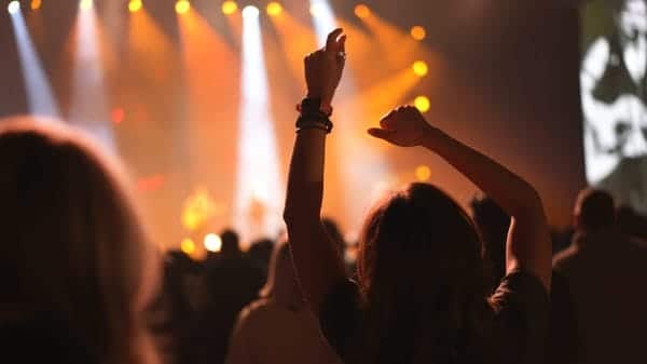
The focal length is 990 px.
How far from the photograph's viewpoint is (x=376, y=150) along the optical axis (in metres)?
14.0

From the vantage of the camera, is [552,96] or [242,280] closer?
[242,280]

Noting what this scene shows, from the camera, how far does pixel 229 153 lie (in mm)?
13930

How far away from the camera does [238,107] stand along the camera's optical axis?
13867 millimetres

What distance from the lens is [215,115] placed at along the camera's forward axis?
13.9 metres

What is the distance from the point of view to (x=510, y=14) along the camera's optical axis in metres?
13.5

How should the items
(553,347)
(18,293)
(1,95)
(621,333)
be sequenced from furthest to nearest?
(1,95), (621,333), (553,347), (18,293)

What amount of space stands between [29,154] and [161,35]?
486 inches

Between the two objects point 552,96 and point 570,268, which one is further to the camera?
point 552,96

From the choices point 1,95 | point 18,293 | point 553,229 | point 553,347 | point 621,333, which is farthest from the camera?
point 1,95

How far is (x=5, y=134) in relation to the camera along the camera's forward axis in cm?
139

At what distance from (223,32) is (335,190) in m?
2.71

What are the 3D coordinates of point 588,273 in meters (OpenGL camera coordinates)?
(1.18, -0.41, -4.38)

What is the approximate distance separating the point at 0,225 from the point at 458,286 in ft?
2.89

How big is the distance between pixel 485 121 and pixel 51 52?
5.94 metres

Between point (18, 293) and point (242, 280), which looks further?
point (242, 280)

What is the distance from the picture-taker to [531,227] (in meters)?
2.14

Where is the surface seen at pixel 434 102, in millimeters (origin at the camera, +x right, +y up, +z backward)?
(1548, 1118, -13820)

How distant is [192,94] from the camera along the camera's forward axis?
13.8 meters

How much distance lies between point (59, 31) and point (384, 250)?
11.8 meters

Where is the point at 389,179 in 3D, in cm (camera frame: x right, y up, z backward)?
(94, 3, -1395)

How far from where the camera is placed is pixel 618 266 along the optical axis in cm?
440

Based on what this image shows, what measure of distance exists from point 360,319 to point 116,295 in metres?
0.66
